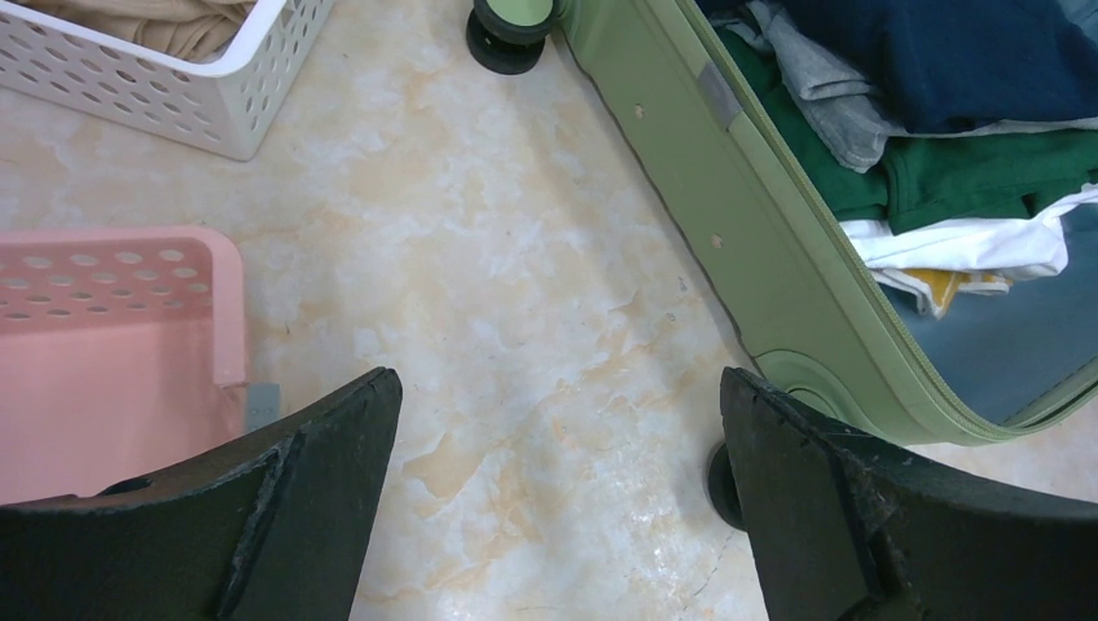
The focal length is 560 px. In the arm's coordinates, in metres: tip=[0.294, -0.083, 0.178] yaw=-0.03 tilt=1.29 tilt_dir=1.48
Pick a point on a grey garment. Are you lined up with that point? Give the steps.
Grey garment: at (837, 96)
Where the gripper would land if lowered straight down: (492, 468)
Gap right in the picture ≈ 0.167 m
Gap up in the picture ≈ 0.188 m
Picture right, in the arm's axes = (cos(yaw), sin(yaw)) = (cos(-0.03), sin(-0.03)) = (1.000, -0.030)
Picture up, in the arm's axes = (-sin(yaw), cos(yaw)) = (0.030, 1.000)
Move = gap right × picture right + gap up × picture up = 0.167 × (1.000, -0.030) + 0.188 × (0.030, 1.000) = (0.173, 0.183) m
New position = tip + move = (0.294, -0.083) + (0.173, 0.183) = (0.467, 0.100) m
Length of the move = √(0.173² + 0.183²) = 0.252 m
Lined up (within 0.02 m)? 0.252 ≥ 0.02, so no
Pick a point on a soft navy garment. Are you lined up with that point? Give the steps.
Soft navy garment: at (974, 64)
Where the gripper would land if lowered straight down: (492, 468)
Gap right in the picture ≈ 0.222 m
Gap up in the picture ≈ 0.188 m
Picture right, in the arm's axes = (cos(yaw), sin(yaw)) = (cos(-0.03), sin(-0.03)) = (1.000, -0.030)
Picture up, in the arm's axes = (-sin(yaw), cos(yaw)) = (0.030, 1.000)
Move = gap right × picture right + gap up × picture up = 0.222 × (1.000, -0.030) + 0.188 × (0.030, 1.000) = (0.228, 0.181) m
New position = tip + move = (0.294, -0.083) + (0.228, 0.181) = (0.522, 0.098) m
Length of the move = √(0.228² + 0.181²) = 0.291 m
Lined up (within 0.02 m)? 0.291 ≥ 0.02, so no
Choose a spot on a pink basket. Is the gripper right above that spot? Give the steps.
Pink basket: at (123, 348)
Where the gripper would land if lowered straight down: (492, 468)
Gap right in the picture ≈ -0.185 m
Gap up in the picture ≈ 0.049 m
Picture right, in the arm's axes = (cos(yaw), sin(yaw)) = (cos(-0.03), sin(-0.03)) = (1.000, -0.030)
Picture up, in the arm's axes = (-sin(yaw), cos(yaw)) = (0.030, 1.000)
Move = gap right × picture right + gap up × picture up = -0.185 × (1.000, -0.030) + 0.049 × (0.030, 1.000) = (-0.184, 0.055) m
New position = tip + move = (0.294, -0.083) + (-0.184, 0.055) = (0.110, -0.028) m
Length of the move = √((-0.184)² + 0.055²) = 0.192 m
Lined up (within 0.02 m)? 0.192 ≥ 0.02, so no
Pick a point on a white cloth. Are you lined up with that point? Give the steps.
White cloth: at (1011, 249)
Where the gripper would land if lowered straight down: (492, 468)
Gap right in the picture ≈ 0.298 m
Gap up in the picture ≈ 0.126 m
Picture right, in the arm's axes = (cos(yaw), sin(yaw)) = (cos(-0.03), sin(-0.03)) = (1.000, -0.030)
Picture up, in the arm's axes = (-sin(yaw), cos(yaw)) = (0.030, 1.000)
Move = gap right × picture right + gap up × picture up = 0.298 × (1.000, -0.030) + 0.126 × (0.030, 1.000) = (0.302, 0.117) m
New position = tip + move = (0.294, -0.083) + (0.302, 0.117) = (0.596, 0.034) m
Length of the move = √(0.302² + 0.117²) = 0.324 m
Lined up (within 0.02 m)? 0.324 ≥ 0.02, so no
